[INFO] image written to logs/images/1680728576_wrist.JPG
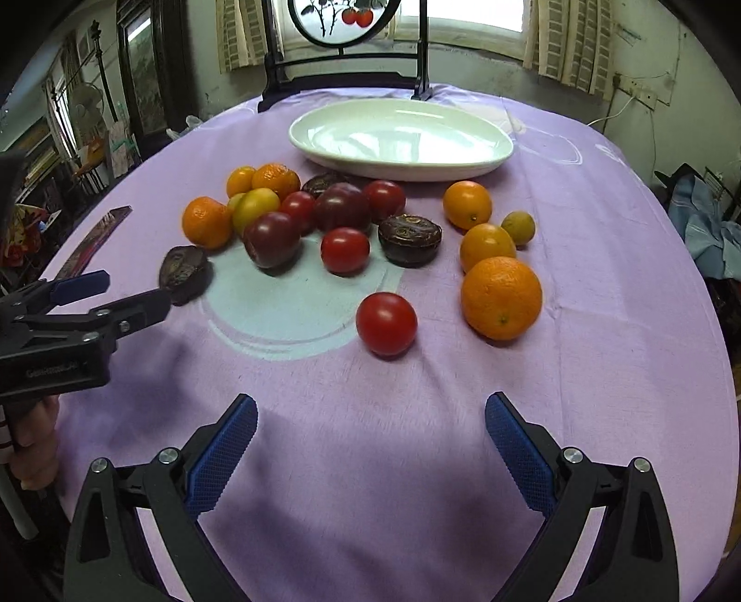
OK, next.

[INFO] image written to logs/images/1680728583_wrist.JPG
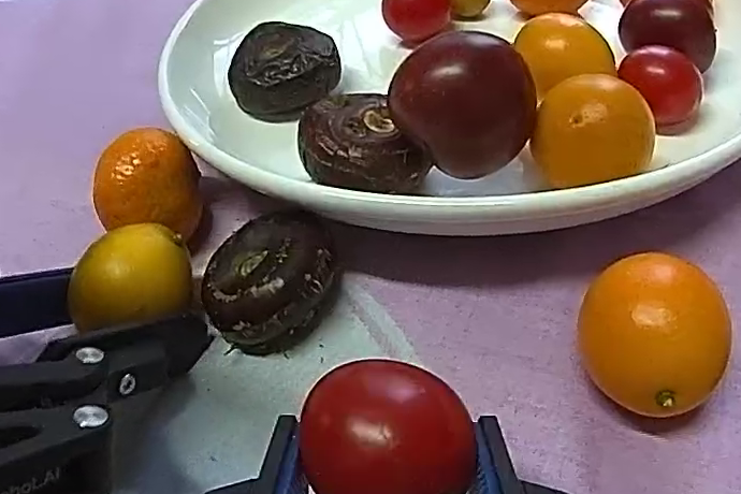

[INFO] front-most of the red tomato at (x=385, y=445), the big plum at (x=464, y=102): The red tomato
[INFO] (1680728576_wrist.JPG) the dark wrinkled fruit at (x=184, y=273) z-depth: 16.1 cm
